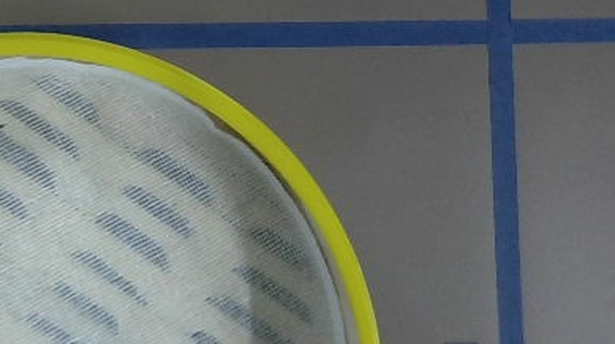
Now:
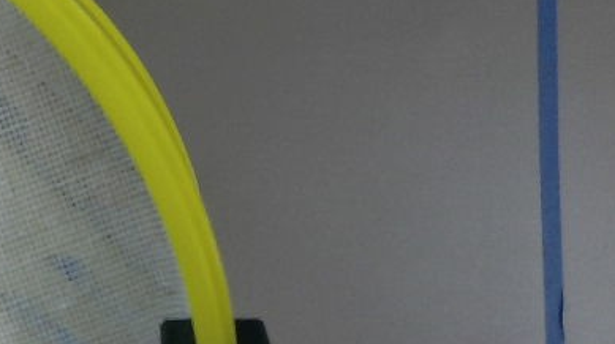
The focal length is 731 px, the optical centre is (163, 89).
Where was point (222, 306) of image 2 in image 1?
moved
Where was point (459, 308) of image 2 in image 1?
out of view
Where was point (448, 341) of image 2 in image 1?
out of view
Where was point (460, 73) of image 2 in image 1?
[395, 188]
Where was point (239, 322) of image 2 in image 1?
on the gripper
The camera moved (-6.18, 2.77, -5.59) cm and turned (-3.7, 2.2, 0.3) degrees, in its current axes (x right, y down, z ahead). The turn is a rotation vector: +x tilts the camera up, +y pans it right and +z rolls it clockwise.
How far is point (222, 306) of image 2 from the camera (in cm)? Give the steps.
Same point in image 1: it moved, so can't triangulate
Depth by eye ≈ 12.9 cm
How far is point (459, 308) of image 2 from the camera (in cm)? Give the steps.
Same point in image 1: out of view, so can't triangulate
Depth by eye ≈ 35.3 cm
